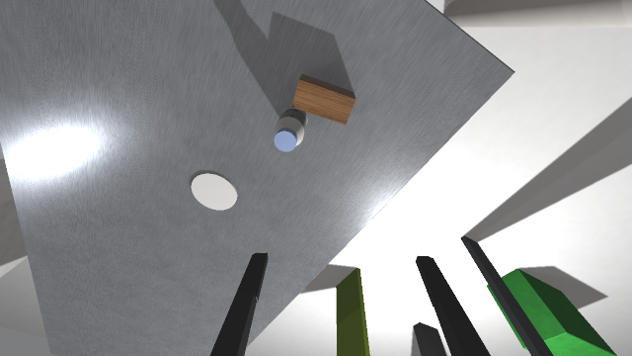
[INFO] sensor-to-bottle @ [289, 129] distance (inches): 12.2
[INFO] sensor-to-block @ [324, 99] distance (inches): 12.7
[INFO] sensor-to-coaster @ [214, 191] distance (inches): 18.7
[INFO] sensor-to-surface at [158, 29] distance (inches): 12.9
[INFO] sensor-to-surface at [56, 134] distance (inches): 16.9
[INFO] sensor-to-surface at [566, 260] distance (inches): 64.9
[INFO] the surface at [136, 316] distance to camera (inches): 31.6
[INFO] sensor-to-surface at [432, 334] distance (inches): 85.6
